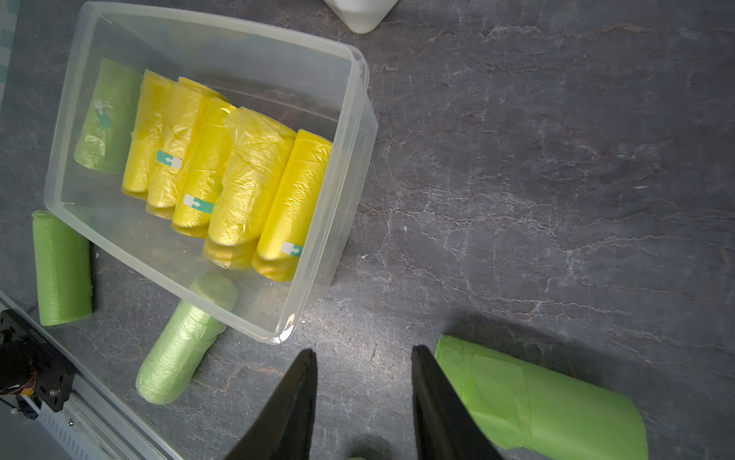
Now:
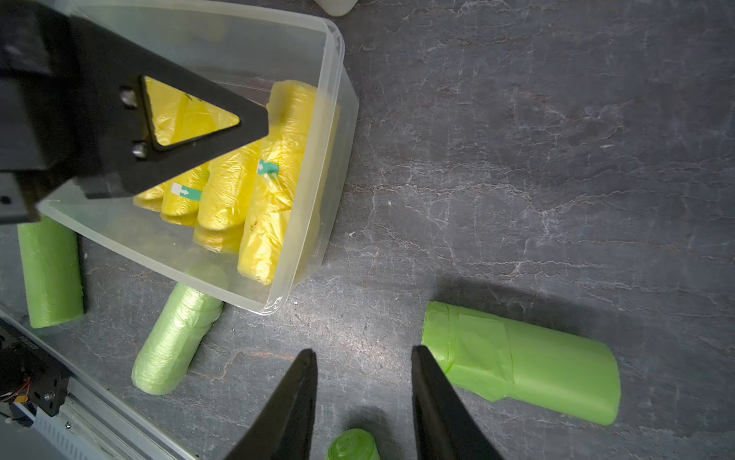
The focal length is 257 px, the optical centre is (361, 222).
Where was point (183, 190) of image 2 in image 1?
[195, 202]
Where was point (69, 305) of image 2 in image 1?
[78, 305]
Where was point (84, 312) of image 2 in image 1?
[92, 311]
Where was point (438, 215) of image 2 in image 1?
[455, 245]
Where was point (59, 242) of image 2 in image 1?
[71, 241]
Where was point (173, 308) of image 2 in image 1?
[180, 319]
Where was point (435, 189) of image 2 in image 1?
[453, 218]
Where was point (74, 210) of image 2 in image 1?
[87, 213]
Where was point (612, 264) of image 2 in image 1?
[641, 312]
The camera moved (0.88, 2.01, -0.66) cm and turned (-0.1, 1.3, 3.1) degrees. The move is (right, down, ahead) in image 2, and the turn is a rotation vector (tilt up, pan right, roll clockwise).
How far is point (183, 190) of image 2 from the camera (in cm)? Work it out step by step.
Match in image 1: (195, 202)
Lens distortion: small
Without the rotation = (195, 202) rotated by (0.1, -1.3, -3.1) degrees = (186, 211)
Disparity in y = 211 - 190 = 21 px
Pixels from centre = 211 - 222 = -11 px
Depth = (focal length · move down - pixels from centre · move ahead) / disparity = (257 · 2.01 - (-11) · (-0.66)) / 21 = (516.57 - 7.26) / 21 = 509.31 / 21 = 24.3 cm
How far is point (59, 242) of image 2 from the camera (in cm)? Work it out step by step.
Match in image 1: (71, 241)
Lens distortion: small
Without the rotation = (71, 241) rotated by (0.1, -1.3, -3.1) degrees = (59, 257)
Disparity in y = 257 - 242 = 15 px
Pixels from centre = 257 - 222 = 35 px
Depth = (focal length · move down - pixels from centre · move ahead) / disparity = (257 · 2.01 - 35 · (-0.66)) / 15 = (516.57 - (-23.1)) / 15 = 539.67 / 15 = 36.0 cm
